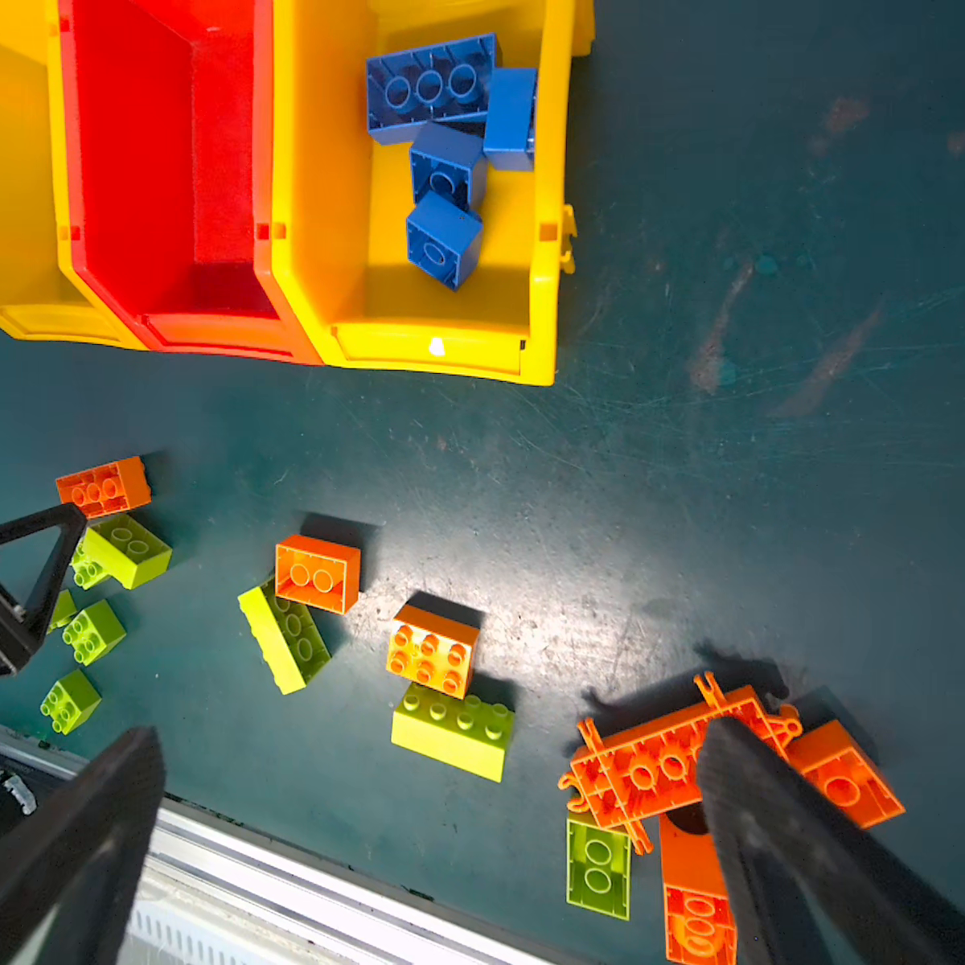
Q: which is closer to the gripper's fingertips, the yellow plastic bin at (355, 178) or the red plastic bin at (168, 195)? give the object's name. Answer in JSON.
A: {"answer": "yellow plastic bin"}
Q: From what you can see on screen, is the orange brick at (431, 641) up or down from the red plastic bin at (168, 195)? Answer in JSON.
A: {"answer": "down"}
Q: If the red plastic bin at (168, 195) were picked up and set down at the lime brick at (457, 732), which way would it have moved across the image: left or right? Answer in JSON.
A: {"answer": "right"}
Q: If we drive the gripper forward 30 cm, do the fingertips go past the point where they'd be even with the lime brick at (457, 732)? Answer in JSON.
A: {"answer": true}
